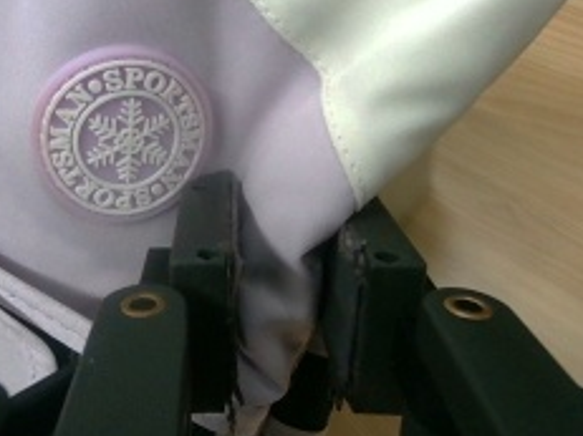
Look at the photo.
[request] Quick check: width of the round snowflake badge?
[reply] That'd be about 2.7 centimetres.
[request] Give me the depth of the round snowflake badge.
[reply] Roughly 9.1 centimetres from the viewpoint.
